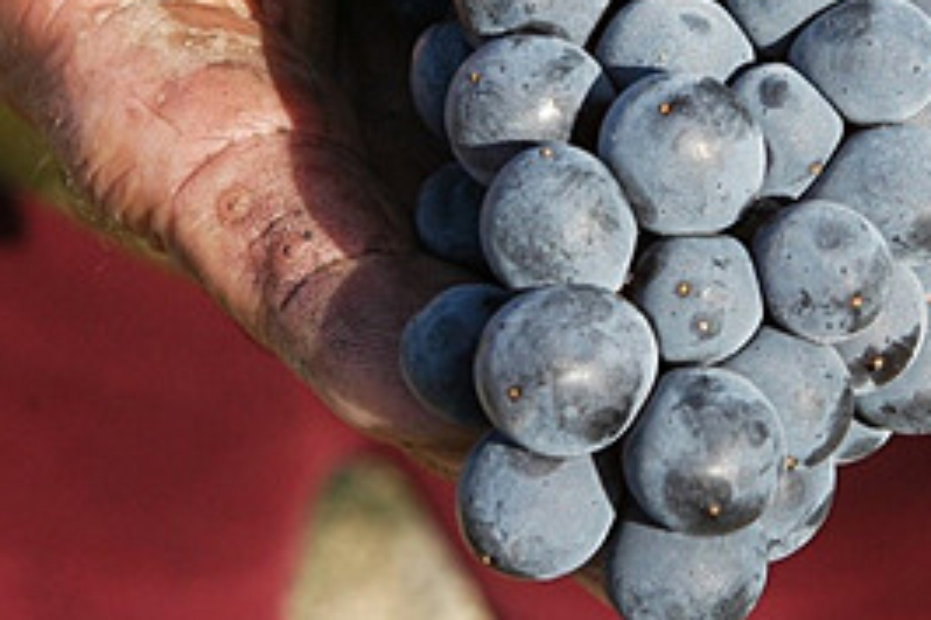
Of the single grape near (565,369) and the spot at (243,162), the lower depth value goes to the single grape near (565,369).
From the camera's viewpoint, the farther of the spot at (264,47) and the spot at (715,134) is the spot at (264,47).
Relative to the camera, the spot at (873,310) sits at a depth of 278 mm.
The spot at (715,134) lies at a distance from the single grape near (565,369) of about 24 mm.
Measured point to point, the spot at (264,47) and the spot at (873,310) are 77 mm apart.
